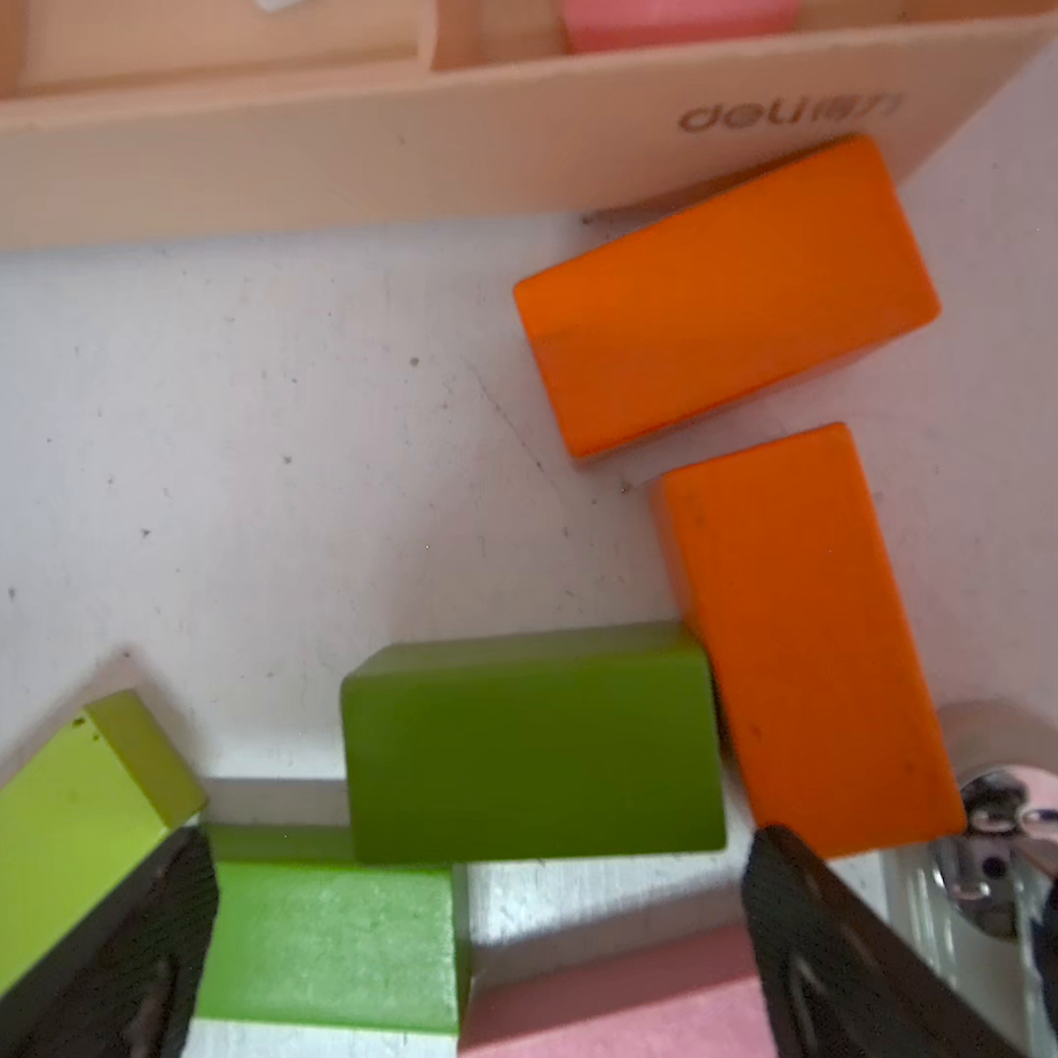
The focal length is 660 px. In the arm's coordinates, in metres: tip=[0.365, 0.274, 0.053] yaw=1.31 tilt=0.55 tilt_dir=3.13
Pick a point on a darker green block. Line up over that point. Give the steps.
Darker green block: at (531, 740)
Spot straight below the gripper: (507, 823)
Error right in the image ≈ 0.004 m
Error up in the image ≈ 0.012 m
Image right, in the arm's axes = (cos(yaw), sin(yaw)) = (cos(1.31), sin(1.31)) = (0.258, 0.966)
Image up, in the arm's axes = (-sin(yaw), cos(yaw)) = (-0.966, 0.258)
Move = error right · image right + error up · image up = 0.004 · (0.258, 0.966) + 0.012 · (-0.966, 0.258) = (-0.011, 0.007) m
New position = tip + move = (0.365, 0.274) + (-0.011, 0.007) = (0.354, 0.281) m
Distance to move = √((-0.011)² + 0.007²) = 0.013 m
Lined up before moving (within 0.02 m)? 0.013 < 0.02, so yes
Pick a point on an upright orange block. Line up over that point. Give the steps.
Upright orange block: at (806, 642)
Spot straight below the gripper: (507, 823)
Error right in the image ≈ 0.047 m
Error up in the image ≈ 0.029 m
Image right, in the arm's axes = (cos(yaw), sin(yaw)) = (cos(1.31), sin(1.31)) = (0.258, 0.966)
Image up, in the arm's axes = (-sin(yaw), cos(yaw)) = (-0.966, 0.258)
Move = error right · image right + error up · image up = 0.047 · (0.258, 0.966) + 0.029 · (-0.966, 0.258) = (-0.016, 0.053) m
New position = tip + move = (0.365, 0.274) + (-0.016, 0.053) = (0.349, 0.327) m
Distance to move = √((-0.016)² + 0.053²) = 0.055 m
Lined up before moving (within 0.02 m)? 0.055 ≥ 0.02, so no
